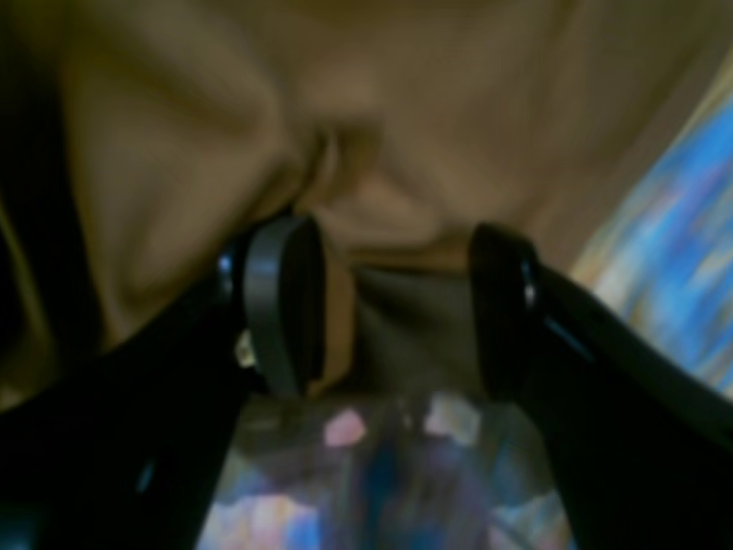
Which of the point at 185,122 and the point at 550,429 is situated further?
the point at 185,122

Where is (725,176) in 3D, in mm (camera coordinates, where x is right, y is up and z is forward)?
(127, 35, 141)

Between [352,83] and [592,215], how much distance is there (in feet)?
0.29

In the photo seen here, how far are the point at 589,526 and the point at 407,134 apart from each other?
101 mm

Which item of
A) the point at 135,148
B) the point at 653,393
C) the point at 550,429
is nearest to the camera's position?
the point at 653,393

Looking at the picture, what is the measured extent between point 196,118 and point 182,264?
0.04 m

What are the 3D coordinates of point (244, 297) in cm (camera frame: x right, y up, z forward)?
(-2.4, -0.4, 8.3)

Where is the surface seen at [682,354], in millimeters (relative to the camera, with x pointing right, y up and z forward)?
(117, -30, 148)

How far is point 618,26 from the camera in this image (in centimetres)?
13.2

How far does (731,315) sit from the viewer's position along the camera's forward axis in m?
0.15

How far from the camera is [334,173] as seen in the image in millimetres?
118

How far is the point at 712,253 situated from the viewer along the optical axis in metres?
0.14

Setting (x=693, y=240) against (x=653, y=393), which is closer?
(x=653, y=393)

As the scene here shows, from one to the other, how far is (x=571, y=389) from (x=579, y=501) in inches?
0.82

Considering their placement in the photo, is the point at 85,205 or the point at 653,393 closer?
the point at 653,393

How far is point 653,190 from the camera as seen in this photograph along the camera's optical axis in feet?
0.46

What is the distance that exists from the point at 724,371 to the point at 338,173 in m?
0.16

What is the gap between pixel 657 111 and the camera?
0.447 ft

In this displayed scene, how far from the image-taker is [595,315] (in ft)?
0.24

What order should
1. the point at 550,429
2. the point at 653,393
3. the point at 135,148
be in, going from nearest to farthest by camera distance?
the point at 653,393, the point at 550,429, the point at 135,148

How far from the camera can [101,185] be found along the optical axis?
4.43 inches

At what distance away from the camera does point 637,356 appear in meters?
0.06

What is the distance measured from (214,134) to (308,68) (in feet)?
0.10
